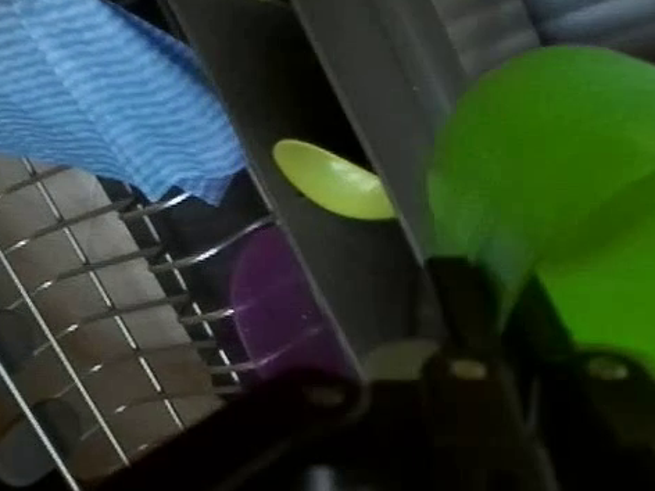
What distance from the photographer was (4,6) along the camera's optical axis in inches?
15.87

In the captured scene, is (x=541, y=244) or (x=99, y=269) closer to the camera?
(x=541, y=244)

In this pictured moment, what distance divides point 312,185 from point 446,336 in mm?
178

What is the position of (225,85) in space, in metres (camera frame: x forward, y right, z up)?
(0.324, -0.033, 0.052)

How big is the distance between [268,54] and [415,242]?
8.3cm

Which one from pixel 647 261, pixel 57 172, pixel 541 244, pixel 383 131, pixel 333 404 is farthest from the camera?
pixel 57 172

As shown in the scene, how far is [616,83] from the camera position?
0.182 metres

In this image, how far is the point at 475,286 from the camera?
0.513ft

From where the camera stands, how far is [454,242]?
0.182m

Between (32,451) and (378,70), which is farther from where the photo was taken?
(32,451)

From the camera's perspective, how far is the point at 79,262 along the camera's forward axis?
61.3cm

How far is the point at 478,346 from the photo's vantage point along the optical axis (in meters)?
0.135

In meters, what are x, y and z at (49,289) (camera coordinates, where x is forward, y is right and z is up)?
(0.624, -0.172, -0.027)

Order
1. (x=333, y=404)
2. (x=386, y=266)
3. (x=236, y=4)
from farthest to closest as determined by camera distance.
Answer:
(x=386, y=266) → (x=236, y=4) → (x=333, y=404)

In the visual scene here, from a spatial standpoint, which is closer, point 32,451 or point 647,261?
point 647,261

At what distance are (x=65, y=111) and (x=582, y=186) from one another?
1.104ft

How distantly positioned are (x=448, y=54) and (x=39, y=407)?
38.9cm

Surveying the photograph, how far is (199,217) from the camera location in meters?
0.522

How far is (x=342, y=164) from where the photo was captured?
30.4 cm

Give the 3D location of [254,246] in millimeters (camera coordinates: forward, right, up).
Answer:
(503, -36, 0)

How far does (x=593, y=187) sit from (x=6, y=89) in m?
0.353

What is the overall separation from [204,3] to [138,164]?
148 mm

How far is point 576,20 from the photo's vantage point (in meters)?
0.363
